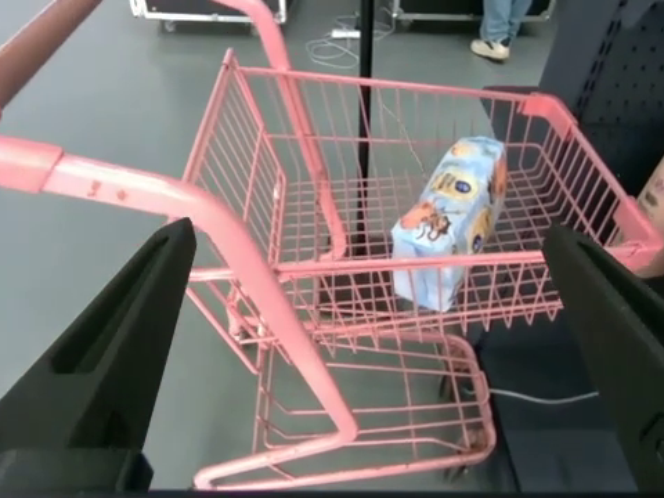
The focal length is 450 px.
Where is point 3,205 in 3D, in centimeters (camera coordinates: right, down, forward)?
(-112.8, -14.9, 156.9)

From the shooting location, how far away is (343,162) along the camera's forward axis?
5.724 ft

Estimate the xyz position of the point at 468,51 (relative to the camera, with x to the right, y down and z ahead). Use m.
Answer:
(0.712, -1.038, 2.408)

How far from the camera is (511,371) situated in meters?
0.99

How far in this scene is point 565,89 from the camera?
0.67 meters

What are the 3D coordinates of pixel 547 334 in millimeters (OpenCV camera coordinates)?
(474, 188, 1006)

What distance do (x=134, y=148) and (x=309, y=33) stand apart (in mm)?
1350

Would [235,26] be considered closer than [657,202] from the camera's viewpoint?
No

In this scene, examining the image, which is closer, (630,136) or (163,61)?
(630,136)

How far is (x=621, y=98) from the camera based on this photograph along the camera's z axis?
0.63 metres

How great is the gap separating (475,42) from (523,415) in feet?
6.69

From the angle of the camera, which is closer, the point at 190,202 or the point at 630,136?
the point at 190,202

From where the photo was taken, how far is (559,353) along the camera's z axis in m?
1.02

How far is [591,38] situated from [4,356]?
147.0 centimetres

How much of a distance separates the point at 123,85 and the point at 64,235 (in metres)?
0.98

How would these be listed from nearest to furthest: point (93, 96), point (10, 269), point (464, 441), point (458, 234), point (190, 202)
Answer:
point (190, 202)
point (458, 234)
point (464, 441)
point (10, 269)
point (93, 96)

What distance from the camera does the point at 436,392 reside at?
3.498ft

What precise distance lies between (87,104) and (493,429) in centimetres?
206.4

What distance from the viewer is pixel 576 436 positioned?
90.3 centimetres

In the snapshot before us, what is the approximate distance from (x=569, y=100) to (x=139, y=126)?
1753 millimetres

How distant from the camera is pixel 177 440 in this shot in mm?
1045

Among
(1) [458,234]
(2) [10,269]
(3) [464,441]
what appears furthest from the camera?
(2) [10,269]

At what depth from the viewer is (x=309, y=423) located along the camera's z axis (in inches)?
39.66
